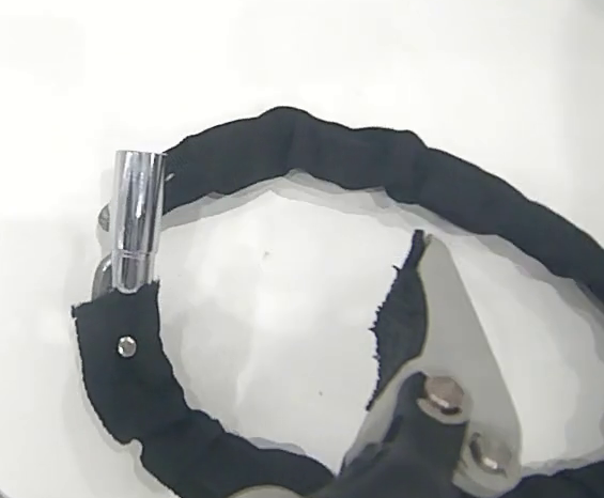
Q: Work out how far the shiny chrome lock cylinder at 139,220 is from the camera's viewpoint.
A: About 16.8 centimeters.
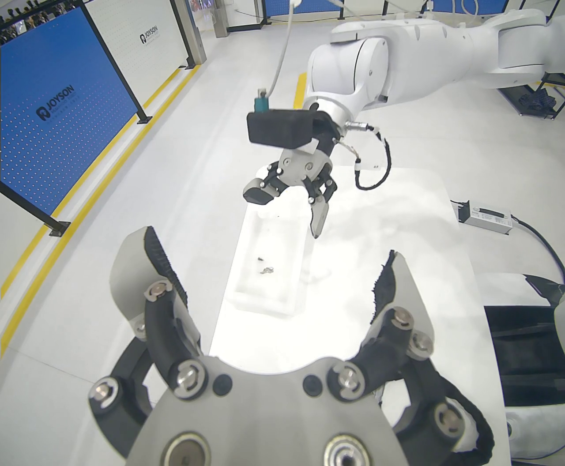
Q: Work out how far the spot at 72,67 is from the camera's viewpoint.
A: About 152.2 centimeters.
